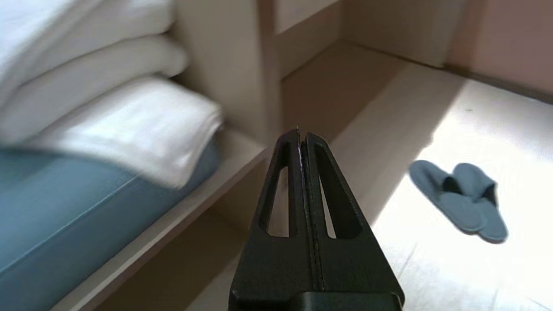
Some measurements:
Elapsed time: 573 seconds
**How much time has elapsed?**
573 seconds have elapsed.

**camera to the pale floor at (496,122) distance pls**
1.190 meters

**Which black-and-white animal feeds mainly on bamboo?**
The giant panda

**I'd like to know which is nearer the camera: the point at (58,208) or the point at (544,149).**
the point at (58,208)

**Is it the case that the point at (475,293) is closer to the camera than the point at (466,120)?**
yes

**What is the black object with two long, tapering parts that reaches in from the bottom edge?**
It is a two-fingered gripper.

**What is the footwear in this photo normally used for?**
Wearing on the feet indoors

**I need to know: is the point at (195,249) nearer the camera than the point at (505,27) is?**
yes

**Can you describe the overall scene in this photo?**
The photo shows part of a room with a pale floor and wooden furniture. On the left, folded white fabric rests on a blue padded surface, and a pair of slippers lies on the floor to the right. A black two-fingered gripper reaches in from the bottom.

